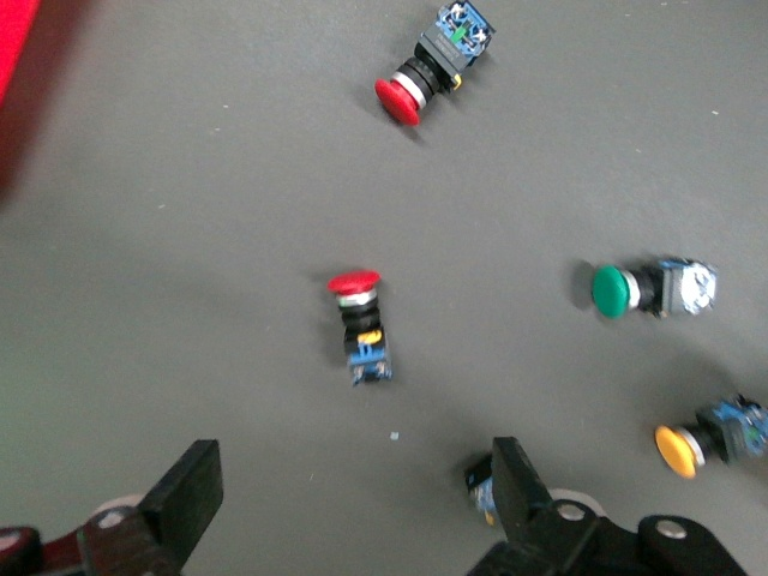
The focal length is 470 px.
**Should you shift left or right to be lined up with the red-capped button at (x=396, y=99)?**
For the red-capped button at (x=396, y=99), it's right.

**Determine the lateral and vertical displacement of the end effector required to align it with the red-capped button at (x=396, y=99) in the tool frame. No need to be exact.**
Move 2 centimetres to the right and 17 centimetres up.

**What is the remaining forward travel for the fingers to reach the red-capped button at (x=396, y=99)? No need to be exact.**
It's 15 centimetres.

